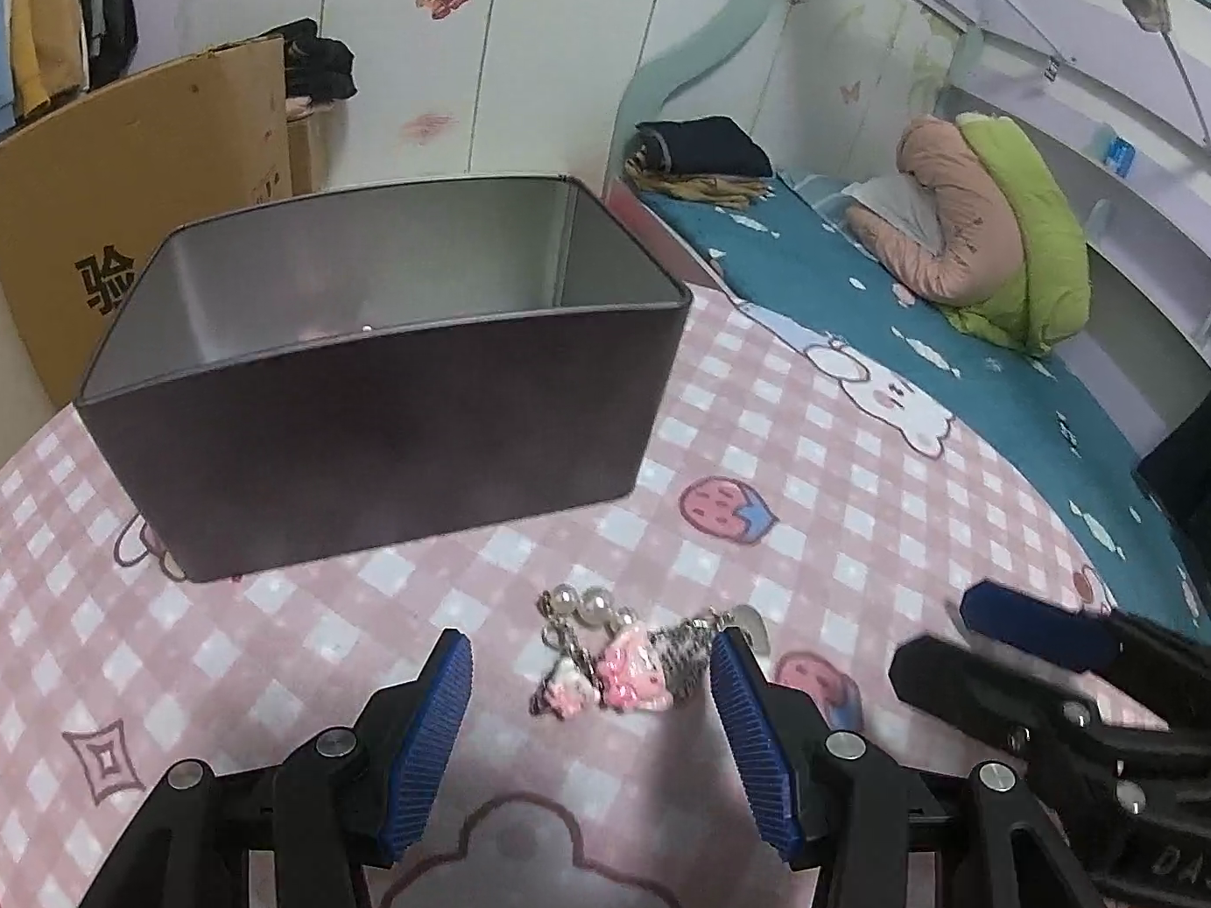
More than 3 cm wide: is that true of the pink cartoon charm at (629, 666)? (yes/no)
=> no
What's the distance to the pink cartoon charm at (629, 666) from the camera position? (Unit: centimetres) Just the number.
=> 12.1
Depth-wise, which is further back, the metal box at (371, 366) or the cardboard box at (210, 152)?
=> cardboard box
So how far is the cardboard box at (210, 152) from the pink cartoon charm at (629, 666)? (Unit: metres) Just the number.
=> 0.717
